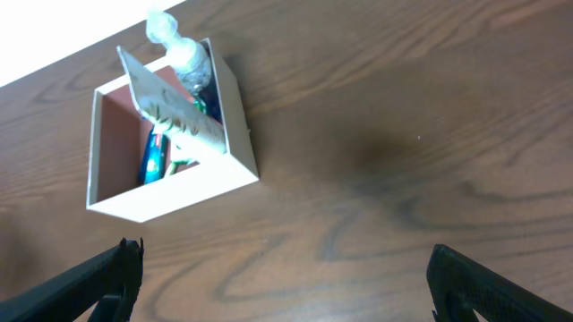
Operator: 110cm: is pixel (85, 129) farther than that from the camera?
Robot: no
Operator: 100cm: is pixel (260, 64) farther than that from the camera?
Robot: no
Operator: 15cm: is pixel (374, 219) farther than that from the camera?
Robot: yes
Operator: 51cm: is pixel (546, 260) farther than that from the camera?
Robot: no
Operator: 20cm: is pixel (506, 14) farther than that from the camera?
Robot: yes
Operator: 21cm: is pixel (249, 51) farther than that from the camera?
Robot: yes
